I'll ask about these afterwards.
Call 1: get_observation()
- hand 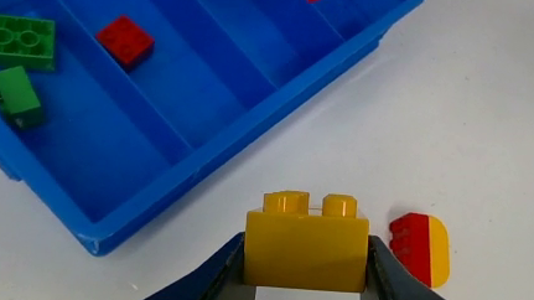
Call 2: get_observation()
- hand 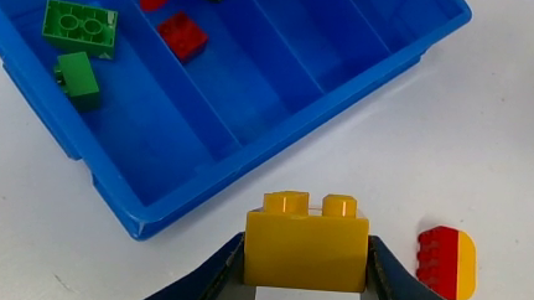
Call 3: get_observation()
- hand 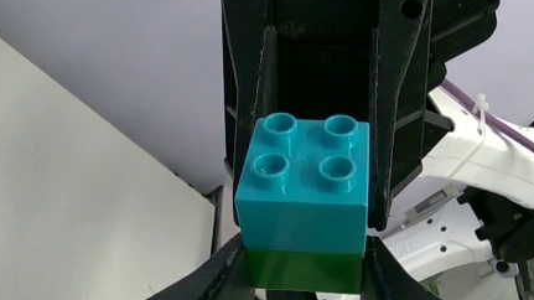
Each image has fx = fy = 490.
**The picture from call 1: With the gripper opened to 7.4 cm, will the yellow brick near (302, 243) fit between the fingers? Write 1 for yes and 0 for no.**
1

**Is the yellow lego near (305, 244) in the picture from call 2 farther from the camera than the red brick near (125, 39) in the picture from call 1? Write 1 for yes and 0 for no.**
0

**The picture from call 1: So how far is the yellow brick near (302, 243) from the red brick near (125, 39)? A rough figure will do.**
Roughly 32 cm

